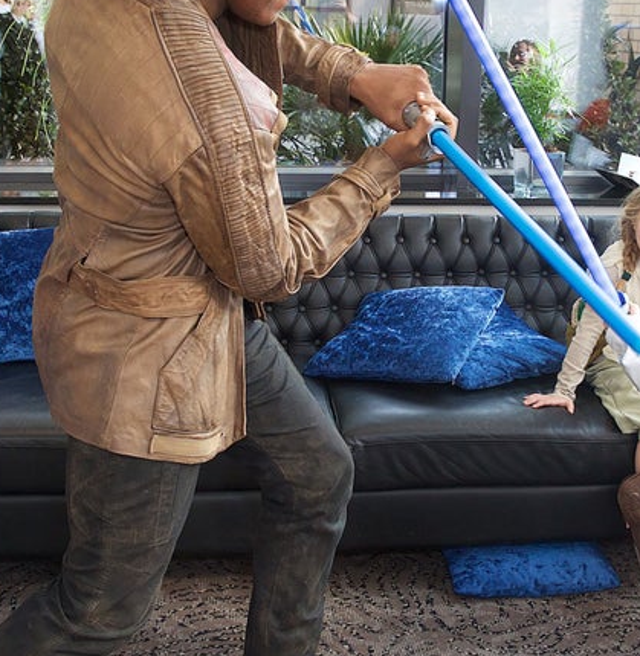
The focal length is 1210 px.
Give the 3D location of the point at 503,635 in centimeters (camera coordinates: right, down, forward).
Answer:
(43, 73, 284)

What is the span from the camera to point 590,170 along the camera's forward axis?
14.2 ft

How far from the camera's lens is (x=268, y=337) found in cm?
214

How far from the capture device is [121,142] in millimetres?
1669

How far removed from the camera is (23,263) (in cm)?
347

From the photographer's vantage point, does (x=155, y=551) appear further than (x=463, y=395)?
No

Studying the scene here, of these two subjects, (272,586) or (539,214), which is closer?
(272,586)

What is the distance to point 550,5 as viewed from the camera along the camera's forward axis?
430 centimetres

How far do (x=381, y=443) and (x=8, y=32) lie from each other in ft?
6.71

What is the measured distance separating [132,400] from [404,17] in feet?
9.05

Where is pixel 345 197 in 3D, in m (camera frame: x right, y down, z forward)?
(0.04, -0.20, 1.89)

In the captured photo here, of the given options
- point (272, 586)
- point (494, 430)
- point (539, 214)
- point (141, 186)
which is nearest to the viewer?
point (141, 186)

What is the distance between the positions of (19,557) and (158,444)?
1366 mm

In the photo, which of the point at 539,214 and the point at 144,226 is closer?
the point at 144,226

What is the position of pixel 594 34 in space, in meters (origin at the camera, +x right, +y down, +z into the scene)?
(0.99, -1.06, 4.33)

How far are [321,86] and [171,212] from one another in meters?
0.55

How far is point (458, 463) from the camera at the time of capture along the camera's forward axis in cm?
301

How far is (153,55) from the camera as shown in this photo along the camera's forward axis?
166cm

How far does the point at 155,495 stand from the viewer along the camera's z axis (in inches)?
75.0

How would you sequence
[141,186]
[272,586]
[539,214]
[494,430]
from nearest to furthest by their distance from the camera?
[141,186] < [272,586] < [494,430] < [539,214]

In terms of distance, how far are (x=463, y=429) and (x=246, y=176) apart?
1.49 meters

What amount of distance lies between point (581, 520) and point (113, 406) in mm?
1636

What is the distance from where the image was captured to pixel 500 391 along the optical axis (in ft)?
10.6
